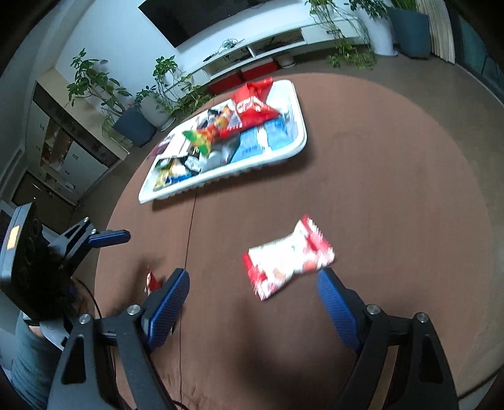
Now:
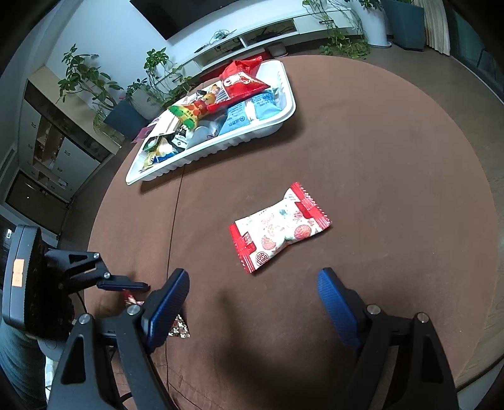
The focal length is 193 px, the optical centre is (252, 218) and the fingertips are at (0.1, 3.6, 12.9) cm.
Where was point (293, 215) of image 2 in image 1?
[302, 250]
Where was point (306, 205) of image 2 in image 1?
[313, 240]
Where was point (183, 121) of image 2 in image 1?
[196, 145]
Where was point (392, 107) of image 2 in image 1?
[399, 137]
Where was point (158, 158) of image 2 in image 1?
[171, 178]
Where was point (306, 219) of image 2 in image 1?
[314, 253]
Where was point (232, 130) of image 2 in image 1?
[245, 159]
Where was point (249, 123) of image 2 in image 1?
[262, 152]
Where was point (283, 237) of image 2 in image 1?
[292, 269]
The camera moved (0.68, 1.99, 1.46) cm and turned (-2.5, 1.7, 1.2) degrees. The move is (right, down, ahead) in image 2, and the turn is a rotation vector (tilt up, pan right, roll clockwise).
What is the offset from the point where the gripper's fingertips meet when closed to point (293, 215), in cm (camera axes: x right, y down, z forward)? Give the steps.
Same point in image 1: (302, 250)
Lens distortion: small
With the camera's turn undone = (302, 250) rotated by (2.5, -1.7, -1.2) degrees = (296, 240)
Disparity in y = 240 - 215 = 25 px
Pixels from centre = 240 - 218 = 22 px
Depth = (focal length × move down - pixels from centre × move ahead) / disparity = (193 × 1.99 - 22 × 1.46) / 25 = (384.07 - 32.12) / 25 = 351.95 / 25 = 14.1 cm
Right of the camera = (x - centre x) × depth / focal length = (293 - 252) × 14.1 / 193 = 3.0 cm
Down from the camera = (y - centre y) × depth / focal length = (215 - 218) × 14.1 / 193 = -0.2 cm
From the fingertips = (right, down, depth) - fingertips = (3.0, -0.2, 14.1) - (0.1, 3.6, 12.9) = (2.9, -3.8, 1.2) cm
Between the fingers? no
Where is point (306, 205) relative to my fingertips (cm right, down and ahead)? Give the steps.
Same point in image 1: (313, 240)
Lens distortion: small
With the camera's turn undone = (313, 240) rotated by (2.5, -1.7, -1.2) degrees = (307, 230)
Disparity in y = 230 - 205 = 25 px
Pixels from centre = 230 - 218 = 12 px
Depth = (focal length × move down - pixels from centre × move ahead) / disparity = (193 × 1.99 - 12 × 1.46) / 25 = (384.07 - 17.52) / 25 = 366.55 / 25 = 14.7 cm
Right of the camera = (x - centre x) × depth / focal length = (306 - 252) × 14.7 / 193 = 4.1 cm
Down from the camera = (y - centre y) × depth / focal length = (205 - 218) × 14.7 / 193 = -1.0 cm
From the fingertips = (right, down, depth) - fingertips = (4.1, -1.0, 14.7) - (0.1, 3.6, 12.9) = (4.0, -4.6, 1.8) cm
Between the fingers? no
